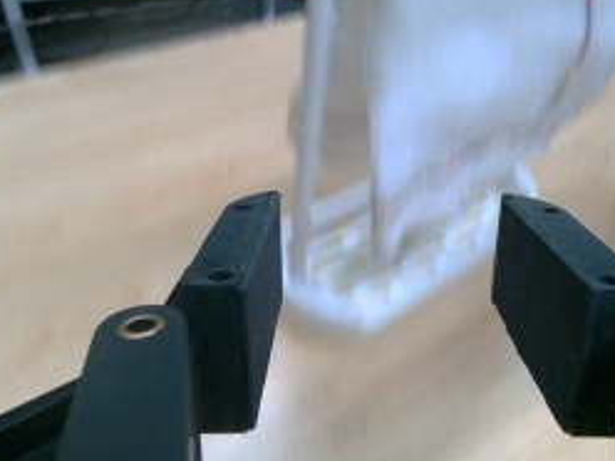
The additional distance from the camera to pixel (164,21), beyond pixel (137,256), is 1660 millimeters.
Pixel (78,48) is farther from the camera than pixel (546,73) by 1541 millimeters.
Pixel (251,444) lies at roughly 216 millimeters from the camera.
